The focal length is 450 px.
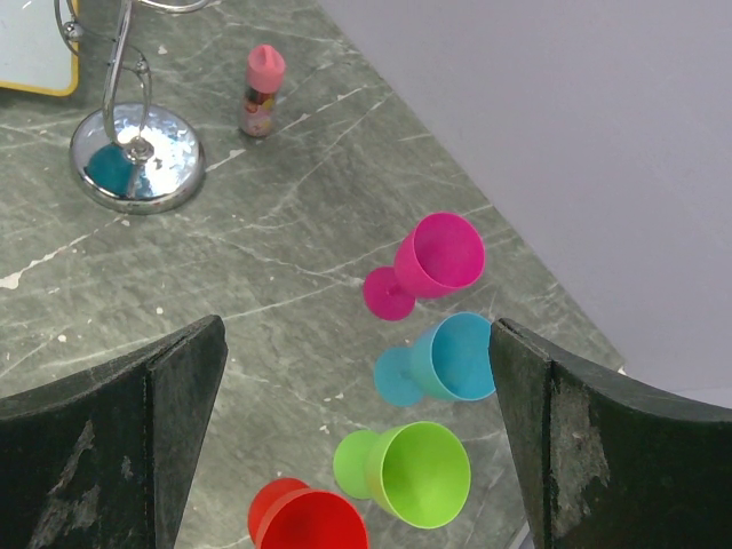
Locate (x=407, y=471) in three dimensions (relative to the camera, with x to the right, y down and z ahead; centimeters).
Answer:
(3.4, 20.4, 45.5)

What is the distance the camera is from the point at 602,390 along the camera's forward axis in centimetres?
8.6

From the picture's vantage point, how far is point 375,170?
0.661 metres

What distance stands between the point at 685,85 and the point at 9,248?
71.3cm

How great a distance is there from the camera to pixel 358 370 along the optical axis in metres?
0.555

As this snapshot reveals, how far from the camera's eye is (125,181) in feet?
1.676

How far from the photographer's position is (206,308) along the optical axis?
0.517 meters

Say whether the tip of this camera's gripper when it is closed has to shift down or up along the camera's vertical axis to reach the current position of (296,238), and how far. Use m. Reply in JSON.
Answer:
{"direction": "up", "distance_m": 0.059}

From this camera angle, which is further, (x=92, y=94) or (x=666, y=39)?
(x=92, y=94)

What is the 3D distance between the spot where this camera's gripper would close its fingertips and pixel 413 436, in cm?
30.9

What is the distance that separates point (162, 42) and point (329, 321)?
44.5cm

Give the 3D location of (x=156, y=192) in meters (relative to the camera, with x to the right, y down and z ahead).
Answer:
(-0.254, -0.091, 0.520)

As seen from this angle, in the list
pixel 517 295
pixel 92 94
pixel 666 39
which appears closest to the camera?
pixel 666 39

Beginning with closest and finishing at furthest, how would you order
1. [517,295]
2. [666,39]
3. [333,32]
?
[666,39], [517,295], [333,32]

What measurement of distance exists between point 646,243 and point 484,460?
0.346 meters

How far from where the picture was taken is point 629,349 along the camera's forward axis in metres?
0.689

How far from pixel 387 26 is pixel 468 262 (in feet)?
1.325

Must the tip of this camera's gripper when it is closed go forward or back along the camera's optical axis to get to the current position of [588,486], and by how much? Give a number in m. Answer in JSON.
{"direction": "back", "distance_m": 0.065}

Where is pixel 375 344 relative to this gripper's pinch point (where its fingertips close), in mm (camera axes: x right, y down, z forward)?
(4, 77, 423)

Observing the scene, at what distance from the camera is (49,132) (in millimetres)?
519

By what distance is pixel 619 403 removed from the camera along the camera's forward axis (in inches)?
3.03

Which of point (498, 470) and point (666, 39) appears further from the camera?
point (498, 470)

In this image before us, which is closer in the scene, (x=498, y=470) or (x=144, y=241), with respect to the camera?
(x=144, y=241)

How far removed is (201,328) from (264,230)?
0.459m

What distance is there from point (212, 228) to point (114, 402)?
1.628 ft

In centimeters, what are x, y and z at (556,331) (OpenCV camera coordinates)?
(27.6, 9.1, 67.9)

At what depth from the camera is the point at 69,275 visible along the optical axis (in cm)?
47.9
